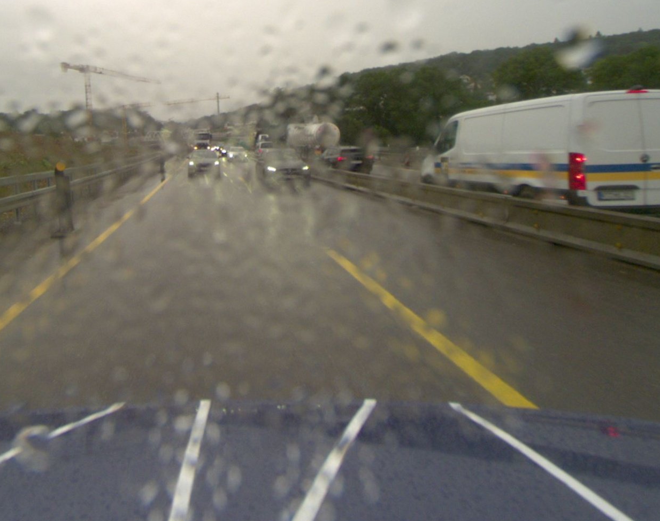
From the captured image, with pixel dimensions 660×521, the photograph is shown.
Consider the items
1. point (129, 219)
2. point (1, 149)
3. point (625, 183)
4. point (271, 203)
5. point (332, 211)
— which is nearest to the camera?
point (625, 183)

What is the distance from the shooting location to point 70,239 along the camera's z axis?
28.0 ft

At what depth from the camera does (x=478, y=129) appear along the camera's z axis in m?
10.7

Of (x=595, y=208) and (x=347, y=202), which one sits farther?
(x=347, y=202)

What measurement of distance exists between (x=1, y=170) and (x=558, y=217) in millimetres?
22989

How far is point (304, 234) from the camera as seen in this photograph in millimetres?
9459

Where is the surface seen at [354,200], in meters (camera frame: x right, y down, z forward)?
(0.60, -1.79, 15.19)

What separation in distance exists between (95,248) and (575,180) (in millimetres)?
7840

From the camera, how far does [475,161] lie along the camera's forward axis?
11.0 meters

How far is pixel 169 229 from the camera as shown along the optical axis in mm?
10171

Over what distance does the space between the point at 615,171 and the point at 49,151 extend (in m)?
35.6

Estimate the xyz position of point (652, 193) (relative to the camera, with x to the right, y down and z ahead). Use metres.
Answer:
(4.14, -1.00, 7.79)

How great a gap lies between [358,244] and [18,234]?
729cm

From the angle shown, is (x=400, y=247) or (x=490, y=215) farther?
(x=490, y=215)

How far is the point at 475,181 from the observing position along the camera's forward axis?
11123 mm

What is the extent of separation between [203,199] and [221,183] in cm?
629

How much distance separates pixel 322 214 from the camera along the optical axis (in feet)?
41.0

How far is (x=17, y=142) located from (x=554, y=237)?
3247 cm

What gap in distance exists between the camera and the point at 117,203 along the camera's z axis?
14787 millimetres

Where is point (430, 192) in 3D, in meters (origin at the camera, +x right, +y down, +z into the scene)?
(2.15, -1.60, 12.04)

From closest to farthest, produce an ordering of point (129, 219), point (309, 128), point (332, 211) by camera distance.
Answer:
1. point (129, 219)
2. point (332, 211)
3. point (309, 128)

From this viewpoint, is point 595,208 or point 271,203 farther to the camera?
point 271,203

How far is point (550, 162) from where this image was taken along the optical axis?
890 centimetres
